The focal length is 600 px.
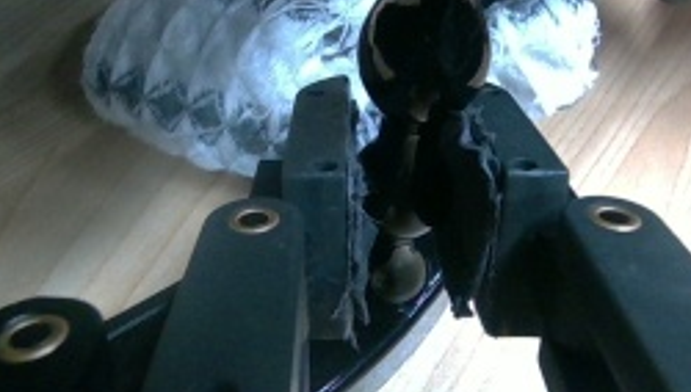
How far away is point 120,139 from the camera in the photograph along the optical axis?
0.17 metres

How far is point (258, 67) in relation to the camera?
12.8 cm

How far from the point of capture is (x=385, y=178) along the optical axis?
0.09 metres

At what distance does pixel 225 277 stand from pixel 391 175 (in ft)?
0.12

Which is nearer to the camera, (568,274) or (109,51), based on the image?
(568,274)

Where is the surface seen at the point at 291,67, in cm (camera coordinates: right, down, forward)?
(-1.1, -2.7, 12.6)

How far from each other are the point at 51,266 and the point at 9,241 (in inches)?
0.54

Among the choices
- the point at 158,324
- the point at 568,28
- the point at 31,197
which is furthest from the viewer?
the point at 31,197

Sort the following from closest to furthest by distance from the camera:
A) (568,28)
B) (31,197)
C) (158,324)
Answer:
(158,324)
(568,28)
(31,197)

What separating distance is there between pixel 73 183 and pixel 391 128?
0.338 ft

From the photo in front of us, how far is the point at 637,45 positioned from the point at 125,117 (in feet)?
0.53

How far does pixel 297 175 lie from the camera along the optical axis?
0.08 metres

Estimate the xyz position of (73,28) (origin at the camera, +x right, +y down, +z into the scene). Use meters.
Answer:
(-0.088, -0.054, 0.191)

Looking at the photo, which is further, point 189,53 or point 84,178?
point 84,178

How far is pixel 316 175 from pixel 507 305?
33mm

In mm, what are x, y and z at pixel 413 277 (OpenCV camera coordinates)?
(11, 14, 103)

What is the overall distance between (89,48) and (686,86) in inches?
6.81

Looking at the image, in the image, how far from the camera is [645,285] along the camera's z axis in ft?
0.21

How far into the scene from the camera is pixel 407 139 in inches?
3.59

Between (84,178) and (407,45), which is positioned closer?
(407,45)

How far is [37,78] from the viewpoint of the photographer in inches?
7.03

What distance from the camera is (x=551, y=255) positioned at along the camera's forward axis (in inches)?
3.16

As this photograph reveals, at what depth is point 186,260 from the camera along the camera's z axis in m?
0.15
